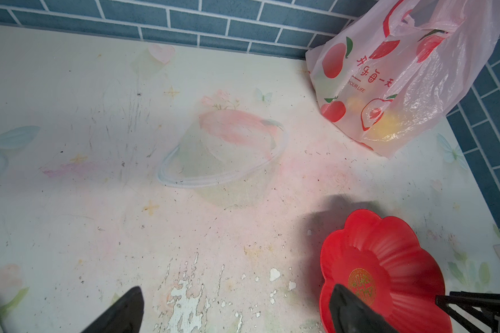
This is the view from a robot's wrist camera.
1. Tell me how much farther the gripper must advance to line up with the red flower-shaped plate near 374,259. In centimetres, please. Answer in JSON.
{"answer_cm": 20}
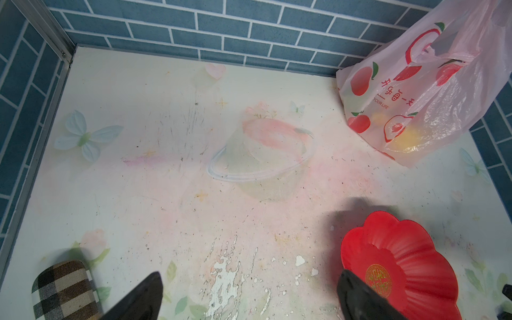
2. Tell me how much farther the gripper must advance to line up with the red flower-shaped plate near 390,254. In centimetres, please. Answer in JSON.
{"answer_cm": 21}
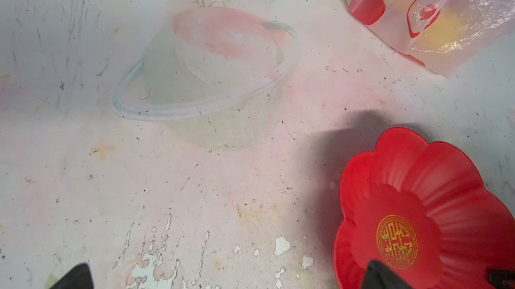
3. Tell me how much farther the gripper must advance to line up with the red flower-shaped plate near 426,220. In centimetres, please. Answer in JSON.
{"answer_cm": 20}
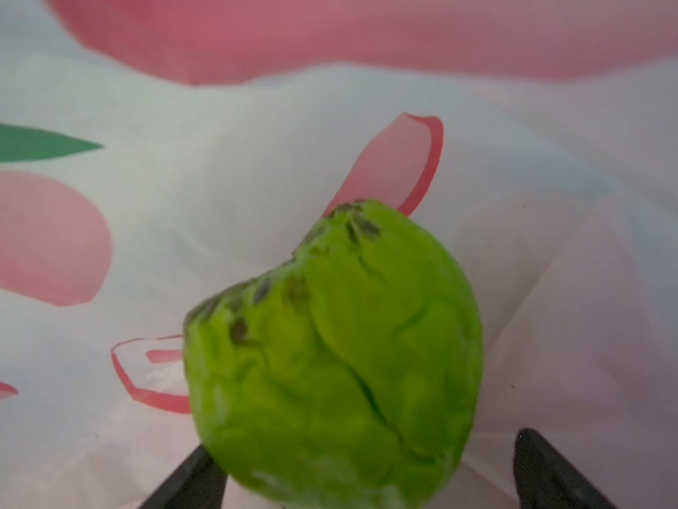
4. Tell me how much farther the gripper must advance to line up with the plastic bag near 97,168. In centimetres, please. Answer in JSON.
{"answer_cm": 14}
